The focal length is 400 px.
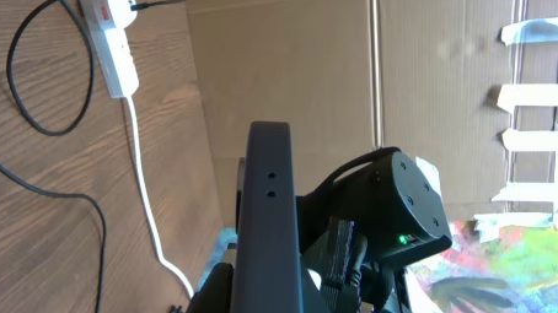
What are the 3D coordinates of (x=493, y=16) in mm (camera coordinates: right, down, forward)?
(469, -309, 902)

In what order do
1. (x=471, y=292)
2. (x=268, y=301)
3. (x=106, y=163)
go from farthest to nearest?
(x=471, y=292)
(x=106, y=163)
(x=268, y=301)

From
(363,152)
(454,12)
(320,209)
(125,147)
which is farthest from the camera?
(363,152)

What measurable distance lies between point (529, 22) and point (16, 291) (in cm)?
105.2

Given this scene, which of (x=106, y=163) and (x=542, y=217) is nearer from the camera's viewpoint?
(x=106, y=163)

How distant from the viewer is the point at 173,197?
2.604 feet

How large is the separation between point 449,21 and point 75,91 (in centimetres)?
79.6

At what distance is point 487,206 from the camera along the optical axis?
3.510 feet

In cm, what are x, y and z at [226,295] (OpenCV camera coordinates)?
(-1.0, 2.6, 7.6)

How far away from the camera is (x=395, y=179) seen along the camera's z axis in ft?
0.766

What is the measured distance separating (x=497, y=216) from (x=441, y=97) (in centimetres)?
35.8

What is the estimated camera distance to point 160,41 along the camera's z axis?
77.4 centimetres

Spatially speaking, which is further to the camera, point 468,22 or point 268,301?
point 468,22

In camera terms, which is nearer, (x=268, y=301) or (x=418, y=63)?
(x=268, y=301)

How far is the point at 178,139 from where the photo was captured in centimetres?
83.7

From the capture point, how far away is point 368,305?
0.291 meters

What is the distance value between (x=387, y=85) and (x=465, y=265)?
552 mm

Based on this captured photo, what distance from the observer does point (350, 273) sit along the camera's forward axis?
0.584 feet

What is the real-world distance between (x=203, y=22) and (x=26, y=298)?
2.414ft

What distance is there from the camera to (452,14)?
90.4 centimetres

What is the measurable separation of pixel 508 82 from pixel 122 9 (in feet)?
2.810

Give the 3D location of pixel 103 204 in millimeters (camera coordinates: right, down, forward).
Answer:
(-246, 67, 543)

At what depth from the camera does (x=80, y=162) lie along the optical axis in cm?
49.4
